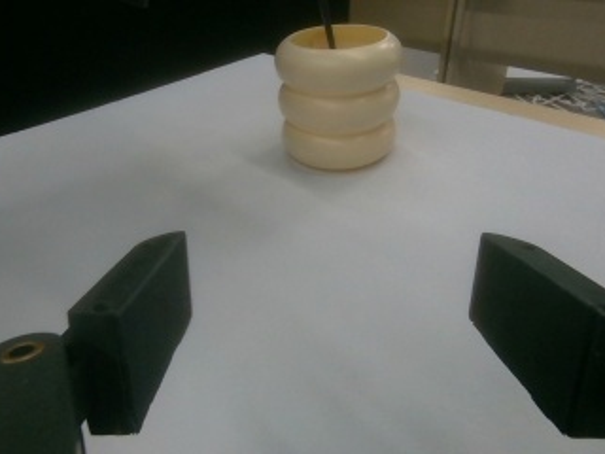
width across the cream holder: 9.4 cm
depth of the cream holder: 30.3 cm
